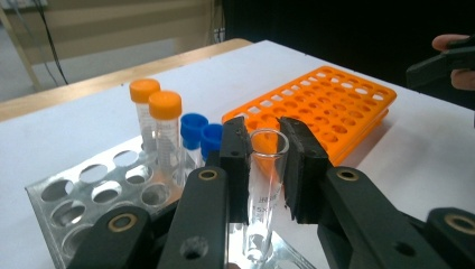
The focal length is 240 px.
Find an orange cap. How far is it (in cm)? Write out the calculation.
Location: (165, 99)
Edge pixels: (149, 105), (180, 105)
Size in the image = 180 - 149 = 31 px
Actual size ~ 1.9 cm
Depth = focal length * actual size / size in the image = 240 * 1.9 / 31 = 14.7 cm
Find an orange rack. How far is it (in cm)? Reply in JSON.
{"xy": [341, 103], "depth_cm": 31.8}
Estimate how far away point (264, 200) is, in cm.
8.8
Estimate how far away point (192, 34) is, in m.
1.799
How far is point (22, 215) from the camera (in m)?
0.223
